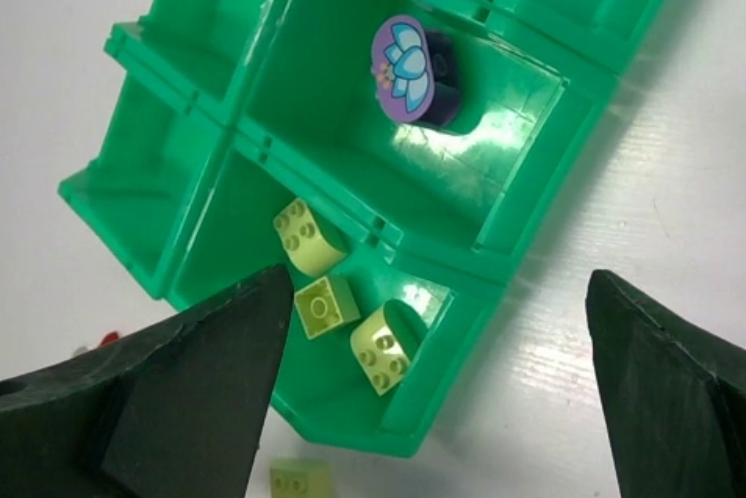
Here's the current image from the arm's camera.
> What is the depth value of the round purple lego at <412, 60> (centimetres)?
It's roughly 35.1 centimetres from the lens.
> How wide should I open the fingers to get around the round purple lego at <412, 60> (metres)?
About 0.047 metres, judging by the image.
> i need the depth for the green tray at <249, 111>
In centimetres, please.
I'd say 35.1 centimetres.
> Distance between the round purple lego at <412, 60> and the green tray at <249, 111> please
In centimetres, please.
Approximately 9.8 centimetres.
